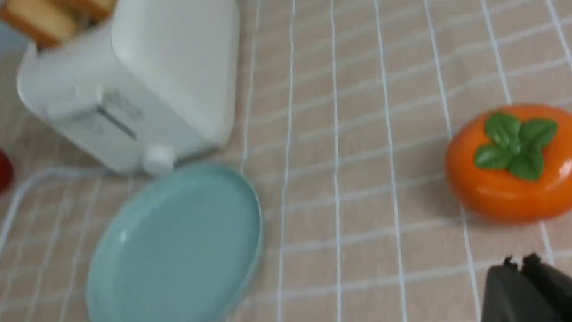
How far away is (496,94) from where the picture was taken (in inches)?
17.19

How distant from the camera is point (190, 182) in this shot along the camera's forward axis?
54.4 cm

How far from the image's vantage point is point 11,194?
2.379 ft

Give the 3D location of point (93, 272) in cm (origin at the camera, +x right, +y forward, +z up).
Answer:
(-18.0, 53.0, -10.5)

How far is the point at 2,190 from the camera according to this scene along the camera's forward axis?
0.715 m

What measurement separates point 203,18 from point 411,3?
206mm

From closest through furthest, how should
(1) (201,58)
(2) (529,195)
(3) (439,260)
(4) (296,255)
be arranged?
(2) (529,195) < (3) (439,260) < (4) (296,255) < (1) (201,58)

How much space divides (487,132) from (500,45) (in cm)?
14.2

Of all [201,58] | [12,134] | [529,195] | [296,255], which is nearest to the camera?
[529,195]

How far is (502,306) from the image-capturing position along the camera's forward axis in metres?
0.092

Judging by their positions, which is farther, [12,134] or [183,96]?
[12,134]

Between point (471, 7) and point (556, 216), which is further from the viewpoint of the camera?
point (471, 7)

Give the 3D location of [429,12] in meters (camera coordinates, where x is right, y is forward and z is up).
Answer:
(0.136, 0.528, 0.140)

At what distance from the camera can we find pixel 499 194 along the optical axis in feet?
1.097

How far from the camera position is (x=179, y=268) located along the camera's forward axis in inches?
19.58

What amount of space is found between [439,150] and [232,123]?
0.211 metres

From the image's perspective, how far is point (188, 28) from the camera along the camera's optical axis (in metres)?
0.528

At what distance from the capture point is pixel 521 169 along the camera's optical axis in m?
0.331

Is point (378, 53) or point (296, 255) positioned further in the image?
point (378, 53)

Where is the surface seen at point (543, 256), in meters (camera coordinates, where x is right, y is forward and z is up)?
(0.164, 0.352, -0.061)

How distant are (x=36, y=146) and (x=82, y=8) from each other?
350 millimetres

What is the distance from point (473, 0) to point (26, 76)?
39.3 cm

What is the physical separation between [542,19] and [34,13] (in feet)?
1.357
